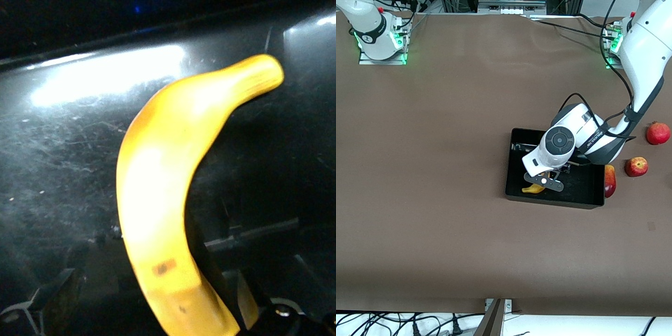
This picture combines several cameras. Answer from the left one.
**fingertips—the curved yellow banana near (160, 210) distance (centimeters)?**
5.7

